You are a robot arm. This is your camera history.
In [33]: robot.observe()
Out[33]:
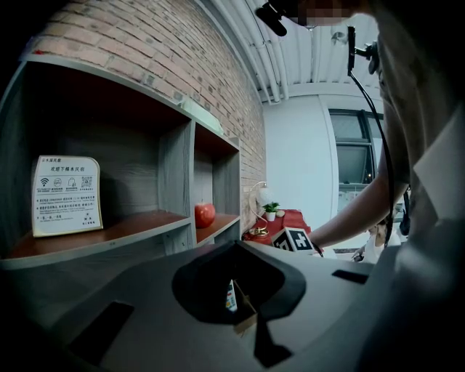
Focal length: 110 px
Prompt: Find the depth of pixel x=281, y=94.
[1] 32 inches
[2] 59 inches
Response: [2]

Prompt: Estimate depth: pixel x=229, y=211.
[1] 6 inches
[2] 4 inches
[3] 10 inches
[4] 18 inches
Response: [4]

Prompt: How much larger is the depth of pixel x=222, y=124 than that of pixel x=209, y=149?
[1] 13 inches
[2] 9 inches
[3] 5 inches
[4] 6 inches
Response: [4]

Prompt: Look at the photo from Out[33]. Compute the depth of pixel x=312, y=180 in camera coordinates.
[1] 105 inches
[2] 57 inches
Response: [2]

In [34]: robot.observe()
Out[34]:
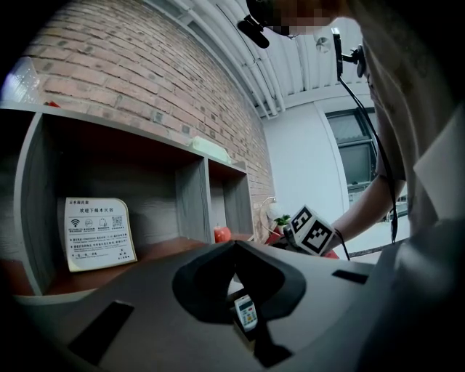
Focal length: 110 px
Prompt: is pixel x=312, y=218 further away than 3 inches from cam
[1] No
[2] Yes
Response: [2]

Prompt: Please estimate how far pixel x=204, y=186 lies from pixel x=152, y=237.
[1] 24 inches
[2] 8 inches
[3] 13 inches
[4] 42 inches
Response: [2]

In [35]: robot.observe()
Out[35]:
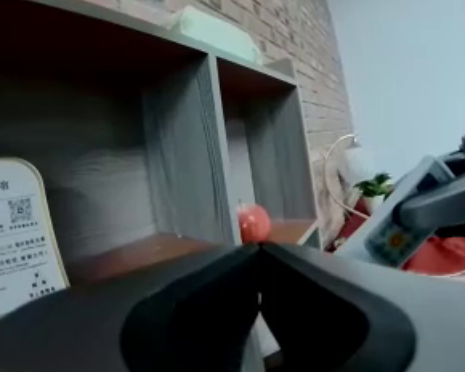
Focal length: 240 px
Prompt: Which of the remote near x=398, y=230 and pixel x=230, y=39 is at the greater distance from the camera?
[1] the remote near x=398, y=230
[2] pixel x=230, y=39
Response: [2]

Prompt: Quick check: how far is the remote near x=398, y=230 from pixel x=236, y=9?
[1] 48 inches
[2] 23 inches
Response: [2]

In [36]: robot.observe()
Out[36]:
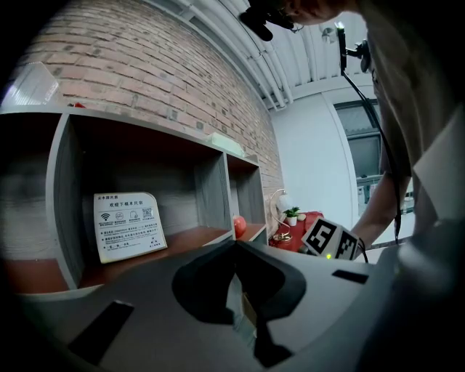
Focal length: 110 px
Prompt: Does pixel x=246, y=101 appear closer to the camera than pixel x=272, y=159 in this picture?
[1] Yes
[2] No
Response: [1]

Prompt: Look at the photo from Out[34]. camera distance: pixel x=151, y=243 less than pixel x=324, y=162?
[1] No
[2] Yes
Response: [2]

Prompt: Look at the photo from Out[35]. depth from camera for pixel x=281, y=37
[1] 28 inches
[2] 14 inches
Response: [1]

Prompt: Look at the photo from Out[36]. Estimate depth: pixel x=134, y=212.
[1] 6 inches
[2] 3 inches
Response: [1]

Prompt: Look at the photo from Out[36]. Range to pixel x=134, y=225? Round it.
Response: 6 inches

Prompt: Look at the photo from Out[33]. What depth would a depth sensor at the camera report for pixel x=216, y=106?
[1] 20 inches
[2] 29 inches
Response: [1]

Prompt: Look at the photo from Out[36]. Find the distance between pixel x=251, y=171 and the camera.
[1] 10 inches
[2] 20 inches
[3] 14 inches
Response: [2]

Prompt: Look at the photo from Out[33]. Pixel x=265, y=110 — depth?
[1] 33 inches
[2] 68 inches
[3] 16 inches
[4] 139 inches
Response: [2]

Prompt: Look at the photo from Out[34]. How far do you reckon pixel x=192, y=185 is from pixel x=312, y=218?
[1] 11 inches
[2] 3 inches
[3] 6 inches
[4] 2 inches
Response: [1]

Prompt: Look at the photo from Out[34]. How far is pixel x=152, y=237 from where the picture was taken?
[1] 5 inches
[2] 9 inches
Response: [2]

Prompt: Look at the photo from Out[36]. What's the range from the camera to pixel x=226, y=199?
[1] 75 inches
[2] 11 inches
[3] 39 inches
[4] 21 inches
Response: [2]

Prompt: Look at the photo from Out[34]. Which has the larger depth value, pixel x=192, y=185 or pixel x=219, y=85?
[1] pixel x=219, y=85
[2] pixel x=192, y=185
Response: [1]

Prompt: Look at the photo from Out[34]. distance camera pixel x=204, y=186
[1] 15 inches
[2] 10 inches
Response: [2]

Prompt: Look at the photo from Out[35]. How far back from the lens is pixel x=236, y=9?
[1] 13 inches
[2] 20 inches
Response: [2]

